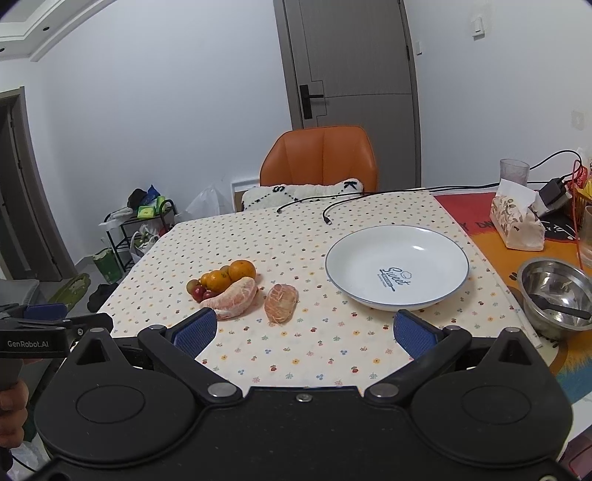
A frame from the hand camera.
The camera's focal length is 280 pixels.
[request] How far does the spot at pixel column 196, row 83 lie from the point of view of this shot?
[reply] 1561 mm
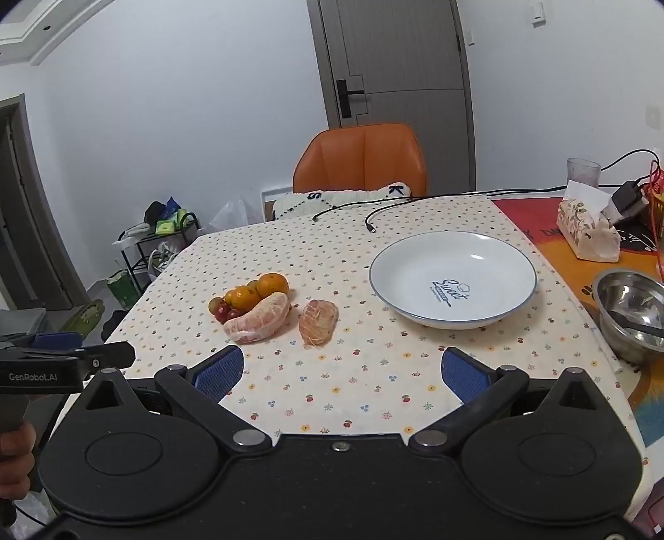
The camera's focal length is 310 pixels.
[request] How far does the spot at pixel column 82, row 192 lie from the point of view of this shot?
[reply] 1806 mm
